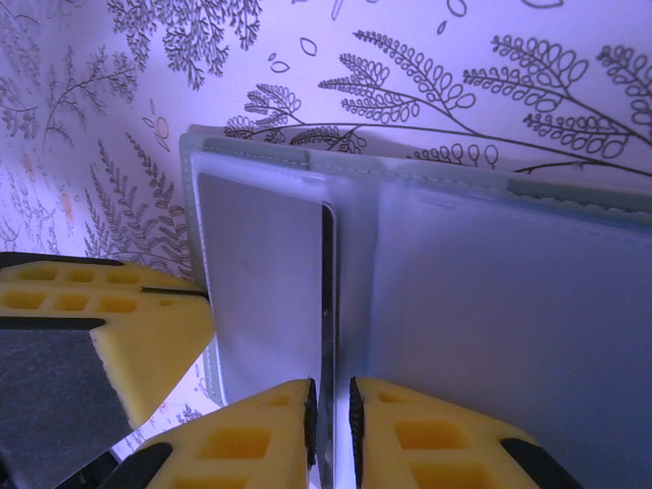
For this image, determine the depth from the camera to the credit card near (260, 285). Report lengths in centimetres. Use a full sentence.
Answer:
The credit card near (260, 285) has a depth from the camera of 11.4 cm.
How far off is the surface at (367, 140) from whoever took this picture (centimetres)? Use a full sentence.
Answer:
From the lens, the surface at (367, 140) is about 8.6 cm away.
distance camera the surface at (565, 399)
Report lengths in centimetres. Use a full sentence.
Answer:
The depth at the surface at (565, 399) is 6.9 cm.
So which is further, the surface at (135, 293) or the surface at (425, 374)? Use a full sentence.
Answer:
From the camera's viewpoint, the farther of the surface at (135, 293) and the surface at (425, 374) is the surface at (135, 293).
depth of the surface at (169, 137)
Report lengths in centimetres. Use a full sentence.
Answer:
From where the picture was taken, the surface at (169, 137) is about 13.6 cm away.
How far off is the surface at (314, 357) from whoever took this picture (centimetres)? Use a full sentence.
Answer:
The picture puts the surface at (314, 357) at a depth of 10.8 cm.
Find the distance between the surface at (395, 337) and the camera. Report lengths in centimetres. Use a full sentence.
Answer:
Looking through the camera, the surface at (395, 337) is about 8.8 cm away.
